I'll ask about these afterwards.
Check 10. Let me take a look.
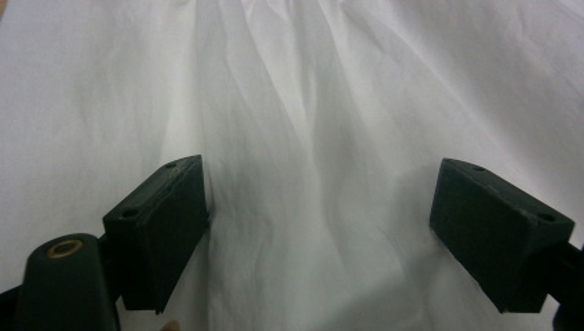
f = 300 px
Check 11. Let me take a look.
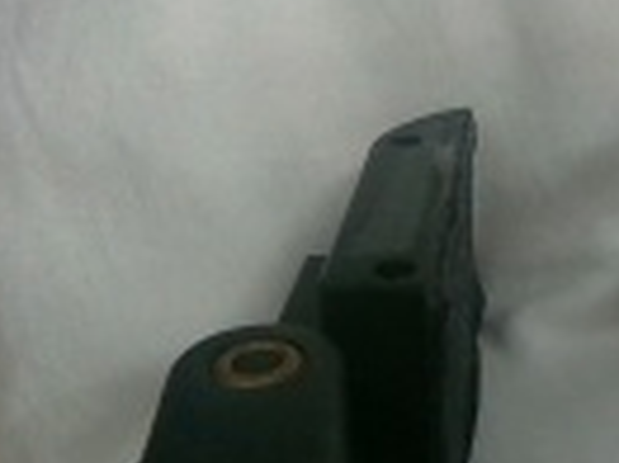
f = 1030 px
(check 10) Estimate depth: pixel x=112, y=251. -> 6.5 cm
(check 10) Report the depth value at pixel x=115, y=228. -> 6.3 cm
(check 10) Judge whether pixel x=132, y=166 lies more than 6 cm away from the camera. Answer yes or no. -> Yes
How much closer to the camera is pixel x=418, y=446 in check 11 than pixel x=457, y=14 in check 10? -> 7.9 cm
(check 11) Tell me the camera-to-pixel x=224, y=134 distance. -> 10.1 cm
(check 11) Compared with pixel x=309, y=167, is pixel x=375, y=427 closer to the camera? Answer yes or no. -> Yes
